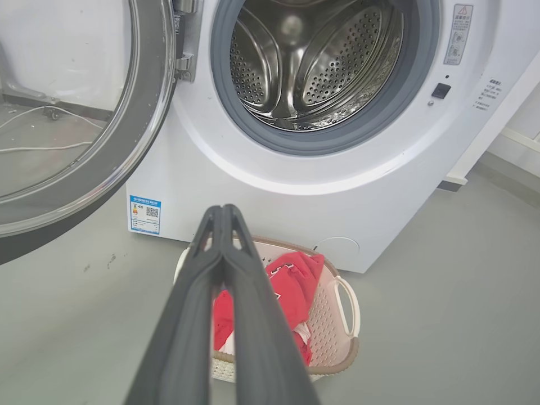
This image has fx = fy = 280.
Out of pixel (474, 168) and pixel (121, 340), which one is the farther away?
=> pixel (474, 168)
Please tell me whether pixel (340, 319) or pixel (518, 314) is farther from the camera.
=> pixel (518, 314)
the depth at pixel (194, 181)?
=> roughly 54.9 cm
